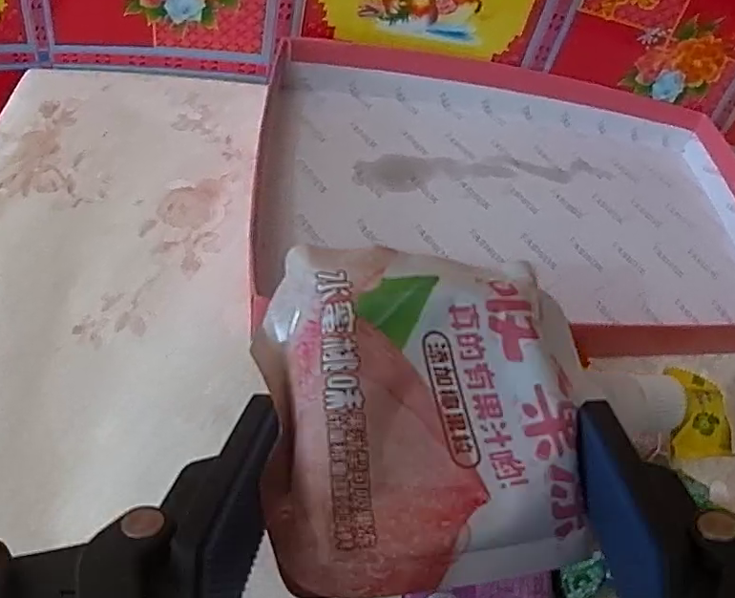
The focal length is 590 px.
Q1. What's the 3D distance pixel (379, 463) to the yellow sachet at (703, 418) in centimeters? A rough figure will do. Format: JSON
A1. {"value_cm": 18}

Q2. The yellow sachet at (703, 418) and pixel (307, 360): which is further from the camera? Format: JSON
A2. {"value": "yellow sachet at (703, 418)"}

Q3. What distance is the pink spouted juice pouch at (422, 428) from the camera at in centimeters? A rough figure will do. Format: JSON
A3. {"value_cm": 10}

Q4. Along the viewing direction, how far away is pixel (682, 96) in centimeters? A rough figure will do. Format: JSON
A4. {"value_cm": 32}

Q5. Is pixel (379, 463) in excess of 5 cm from the lens? Format: JSON
A5. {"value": true}

Q6. Estimate the camera's range to pixel (122, 45). (in centimeters) A rough figure will do. Format: JSON
A6. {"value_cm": 29}

Q7. Give me the depth of pixel (550, 352). (in centimeters) A rough figure will do. Format: JSON
A7. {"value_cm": 11}

